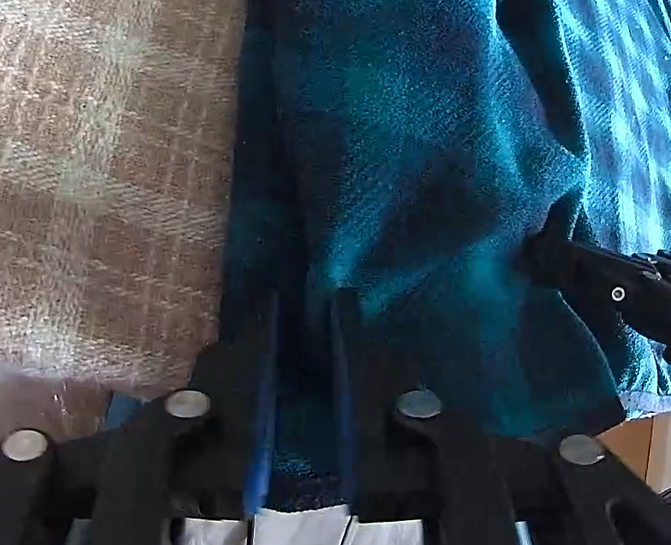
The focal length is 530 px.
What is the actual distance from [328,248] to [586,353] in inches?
4.11

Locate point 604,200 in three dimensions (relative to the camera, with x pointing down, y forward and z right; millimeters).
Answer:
(-31, 240, 136)

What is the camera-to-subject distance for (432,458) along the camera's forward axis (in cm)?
7.5

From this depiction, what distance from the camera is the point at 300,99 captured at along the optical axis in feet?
0.44

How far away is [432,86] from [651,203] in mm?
222

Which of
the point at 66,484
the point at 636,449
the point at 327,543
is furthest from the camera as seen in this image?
the point at 636,449

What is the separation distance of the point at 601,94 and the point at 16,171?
281 millimetres

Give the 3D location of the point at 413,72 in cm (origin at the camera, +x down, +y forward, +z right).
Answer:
(-5.8, 14.6, 2.4)

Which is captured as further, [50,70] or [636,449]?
[636,449]

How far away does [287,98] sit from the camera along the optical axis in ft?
0.44

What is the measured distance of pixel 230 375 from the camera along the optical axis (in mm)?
92

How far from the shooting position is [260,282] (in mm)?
132

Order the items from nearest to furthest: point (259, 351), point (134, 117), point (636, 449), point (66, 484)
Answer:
point (66, 484) → point (259, 351) → point (134, 117) → point (636, 449)

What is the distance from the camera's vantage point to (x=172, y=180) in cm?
12.6

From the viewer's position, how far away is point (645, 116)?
312 millimetres

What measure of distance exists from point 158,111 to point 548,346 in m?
0.14

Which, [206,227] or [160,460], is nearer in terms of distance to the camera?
[160,460]

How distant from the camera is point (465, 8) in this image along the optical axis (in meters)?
0.15

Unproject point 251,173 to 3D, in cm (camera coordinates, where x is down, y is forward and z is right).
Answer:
(-2.6, 13.5, -2.2)

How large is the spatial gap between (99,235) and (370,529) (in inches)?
13.78

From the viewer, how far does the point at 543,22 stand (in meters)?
0.19

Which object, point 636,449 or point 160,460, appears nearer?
point 160,460

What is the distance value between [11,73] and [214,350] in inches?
3.24
